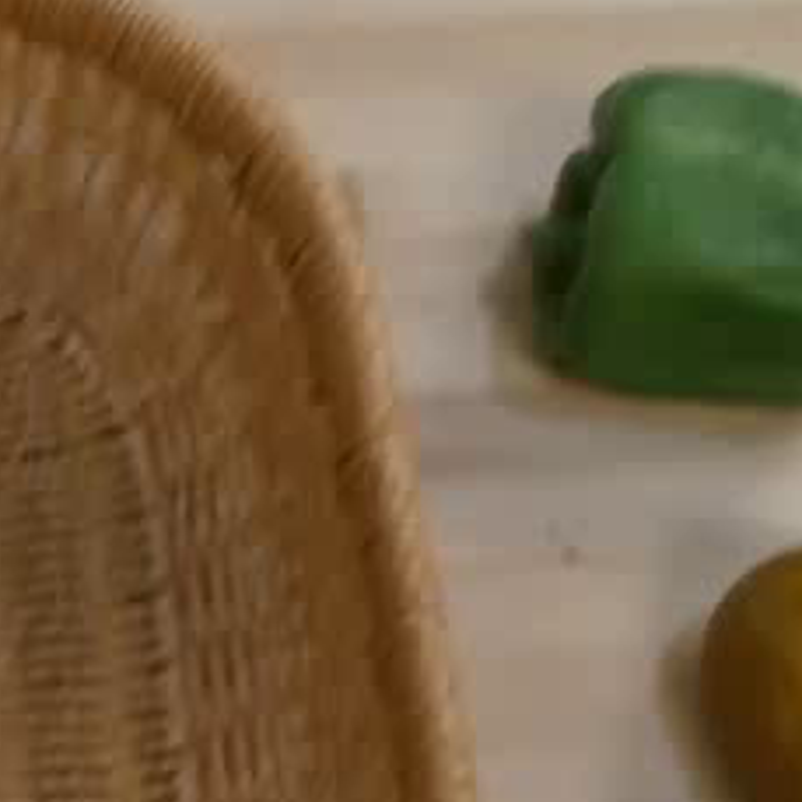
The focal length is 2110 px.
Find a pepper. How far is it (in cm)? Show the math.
Position in the image: (726, 239)
Endpoints: (697, 396), (753, 78)
Span in pixels = √((753 - 697)² + (396 - 78)²) = 323 px
Physical span ≈ 7.6 cm
Depth = focal length × physical span / span in pixels = 2110 × 7.6 / 323 = 49.6 cm
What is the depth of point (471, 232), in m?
0.57
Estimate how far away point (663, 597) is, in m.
0.52
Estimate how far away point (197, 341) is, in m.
0.52
